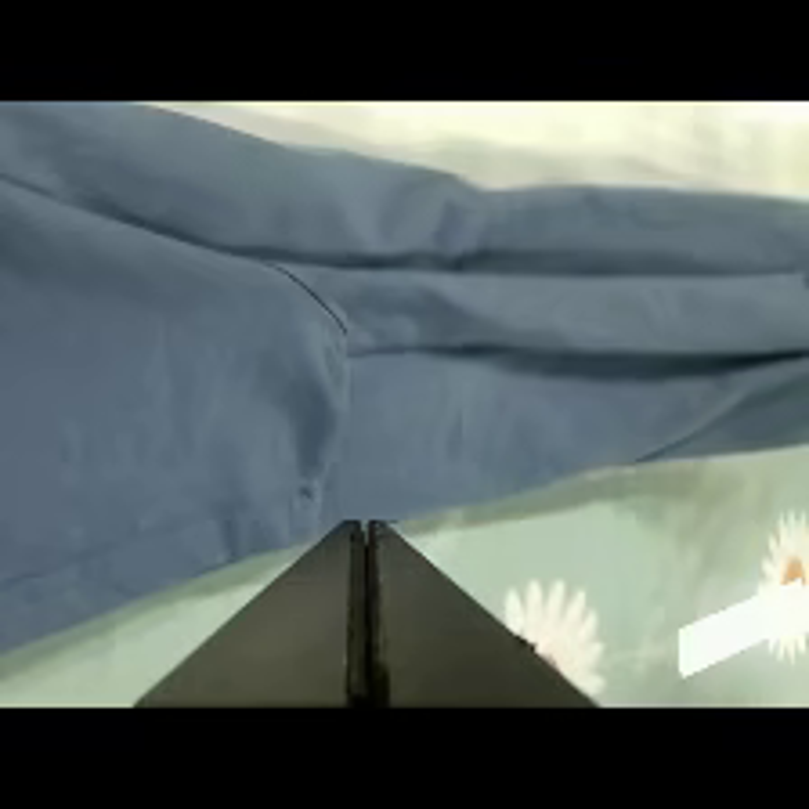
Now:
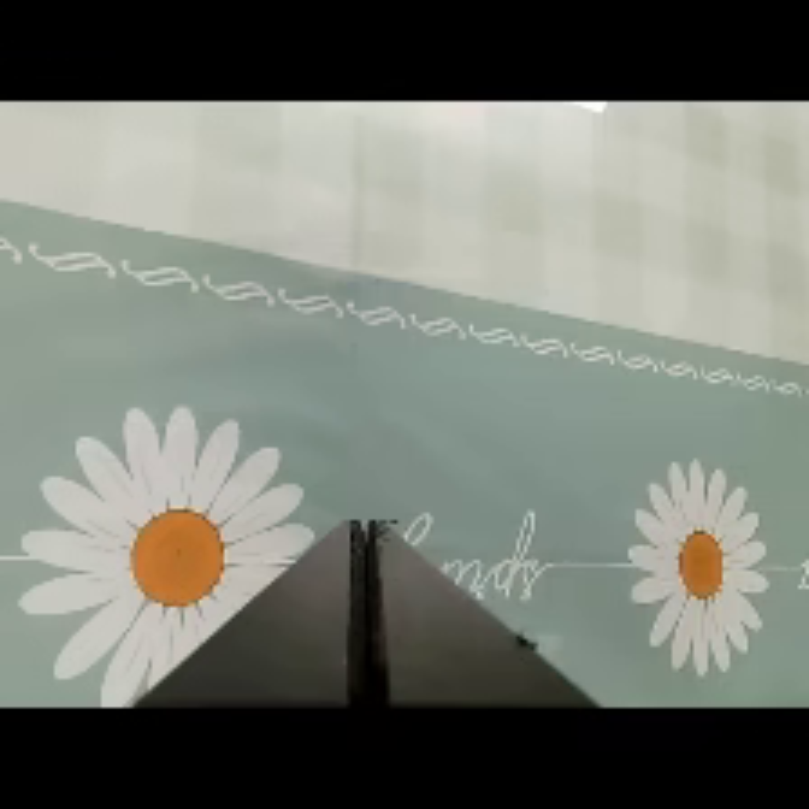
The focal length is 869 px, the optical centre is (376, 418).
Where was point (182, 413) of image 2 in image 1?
out of view
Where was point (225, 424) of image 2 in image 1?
out of view
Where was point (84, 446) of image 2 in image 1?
out of view
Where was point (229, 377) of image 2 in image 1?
out of view
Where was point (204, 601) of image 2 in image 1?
out of view
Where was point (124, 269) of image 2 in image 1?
out of view
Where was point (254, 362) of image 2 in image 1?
out of view
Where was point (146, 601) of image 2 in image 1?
out of view
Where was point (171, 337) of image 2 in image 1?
out of view
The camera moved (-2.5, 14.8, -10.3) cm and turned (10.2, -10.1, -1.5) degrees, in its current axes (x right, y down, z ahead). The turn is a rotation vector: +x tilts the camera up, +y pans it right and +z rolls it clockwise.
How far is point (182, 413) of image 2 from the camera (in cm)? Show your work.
Same point in image 1: out of view, so can't triangulate
Depth ~ 35.5 cm
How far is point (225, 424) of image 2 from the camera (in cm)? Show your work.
Same point in image 1: out of view, so can't triangulate
Depth ~ 36.4 cm
